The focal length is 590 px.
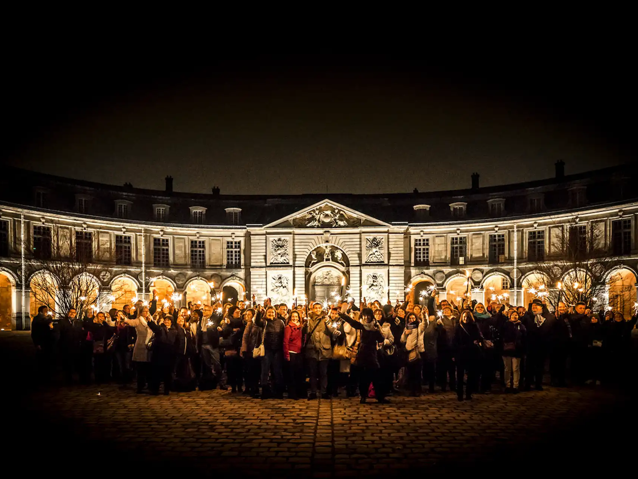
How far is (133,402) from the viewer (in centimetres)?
1160

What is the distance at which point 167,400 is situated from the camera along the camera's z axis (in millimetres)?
11823

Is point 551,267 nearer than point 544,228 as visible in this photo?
Yes

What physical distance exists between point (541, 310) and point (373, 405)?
16.3 feet

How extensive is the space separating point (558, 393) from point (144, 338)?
904 centimetres

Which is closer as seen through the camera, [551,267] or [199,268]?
[551,267]

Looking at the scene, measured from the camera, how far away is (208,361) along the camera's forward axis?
13495 millimetres

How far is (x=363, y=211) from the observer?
168 feet

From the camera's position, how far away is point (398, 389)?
1314cm

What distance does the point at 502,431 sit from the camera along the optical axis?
29.1 feet

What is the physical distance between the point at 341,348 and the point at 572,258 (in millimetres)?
28055

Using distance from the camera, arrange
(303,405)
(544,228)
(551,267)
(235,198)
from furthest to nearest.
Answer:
(235,198)
(544,228)
(551,267)
(303,405)

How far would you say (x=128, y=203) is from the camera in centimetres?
4645

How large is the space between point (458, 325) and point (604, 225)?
105 ft

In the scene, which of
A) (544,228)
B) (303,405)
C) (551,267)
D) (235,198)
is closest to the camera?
(303,405)

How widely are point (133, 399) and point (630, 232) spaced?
116 ft

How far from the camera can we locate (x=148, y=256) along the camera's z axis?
4679cm

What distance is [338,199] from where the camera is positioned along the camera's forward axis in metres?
52.9

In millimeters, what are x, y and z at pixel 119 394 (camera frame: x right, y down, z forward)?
(-4325, 3358, 12707)

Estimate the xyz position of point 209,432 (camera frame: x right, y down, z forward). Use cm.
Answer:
(-167, 292, 891)

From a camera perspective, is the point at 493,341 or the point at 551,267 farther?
the point at 551,267

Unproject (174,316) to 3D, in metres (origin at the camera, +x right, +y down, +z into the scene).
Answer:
(-3.56, 1.89, 14.47)

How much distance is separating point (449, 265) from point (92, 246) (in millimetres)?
27817
